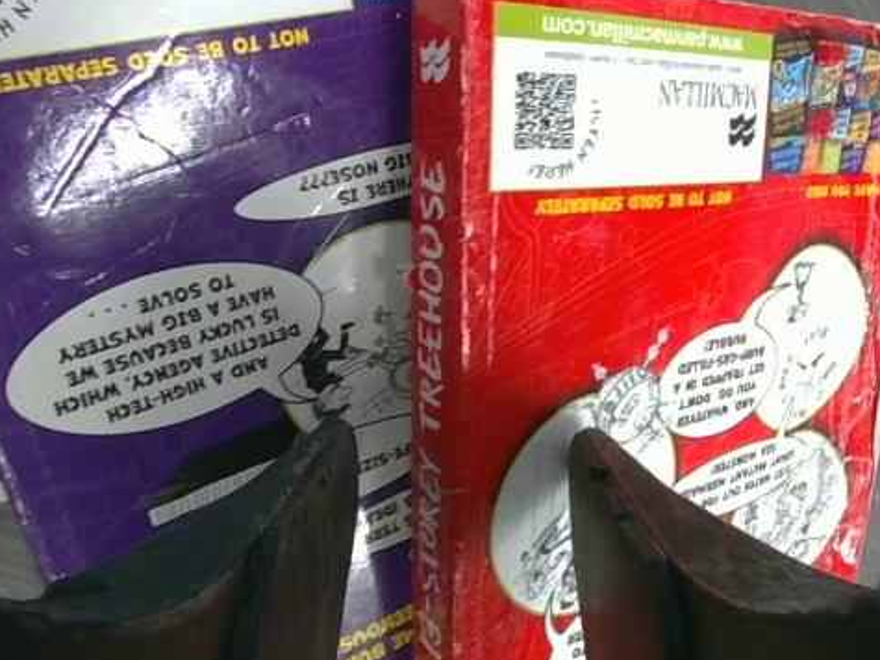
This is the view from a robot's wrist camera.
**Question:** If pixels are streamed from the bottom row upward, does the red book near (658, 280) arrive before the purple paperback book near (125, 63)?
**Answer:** yes

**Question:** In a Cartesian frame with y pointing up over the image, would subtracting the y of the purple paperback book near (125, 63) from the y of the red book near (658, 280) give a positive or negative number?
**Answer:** negative

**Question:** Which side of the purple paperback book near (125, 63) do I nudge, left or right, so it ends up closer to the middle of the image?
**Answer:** left

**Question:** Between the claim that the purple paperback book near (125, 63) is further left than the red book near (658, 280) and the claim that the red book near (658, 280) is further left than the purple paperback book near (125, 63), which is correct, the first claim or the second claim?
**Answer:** the first claim

